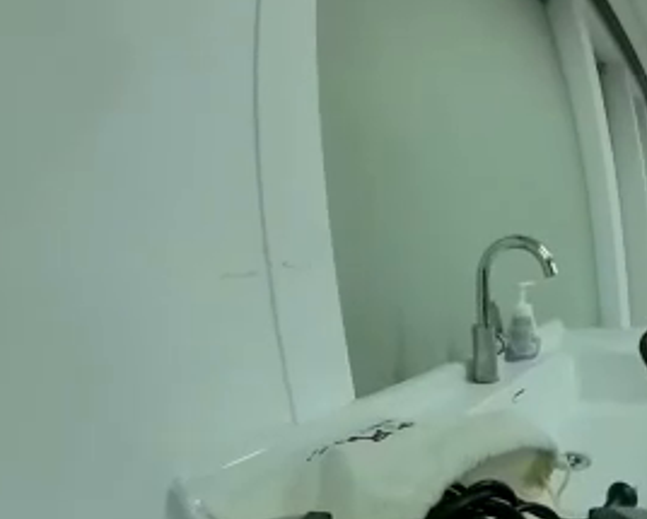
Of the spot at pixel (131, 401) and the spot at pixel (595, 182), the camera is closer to the spot at pixel (131, 401).
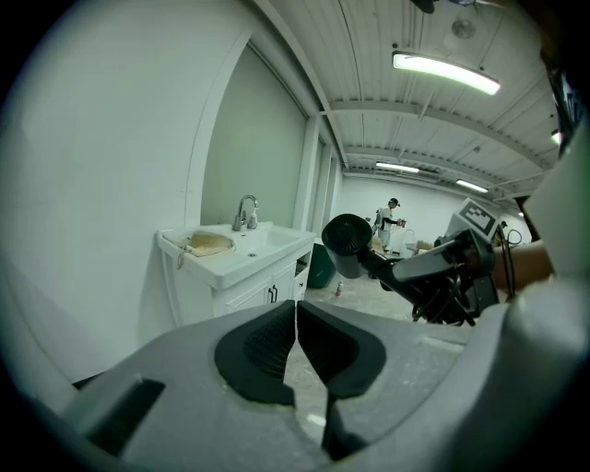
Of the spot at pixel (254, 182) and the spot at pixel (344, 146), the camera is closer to the spot at pixel (254, 182).
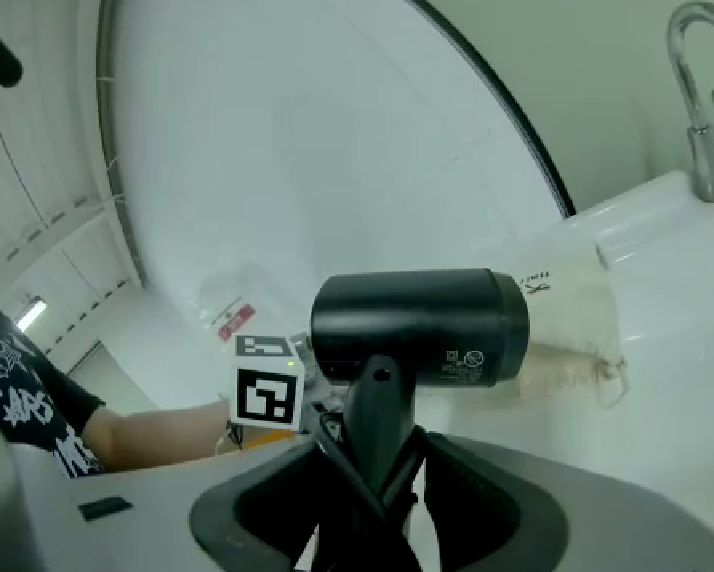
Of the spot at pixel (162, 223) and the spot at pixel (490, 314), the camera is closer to the spot at pixel (490, 314).
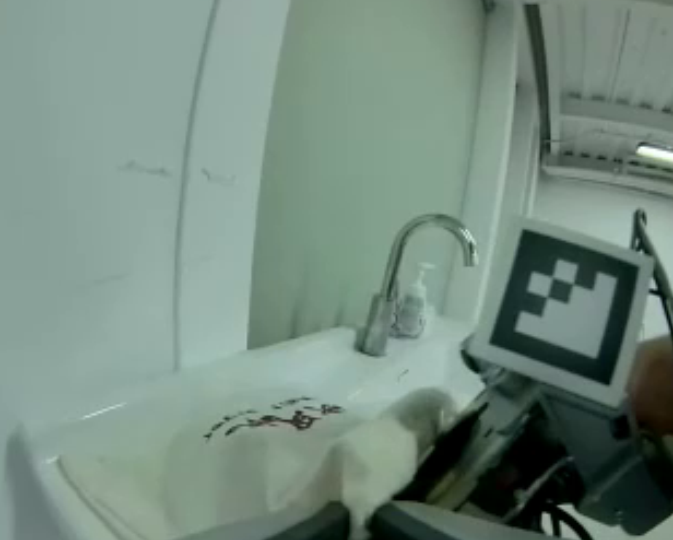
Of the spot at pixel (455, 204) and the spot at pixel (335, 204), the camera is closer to the spot at pixel (335, 204).
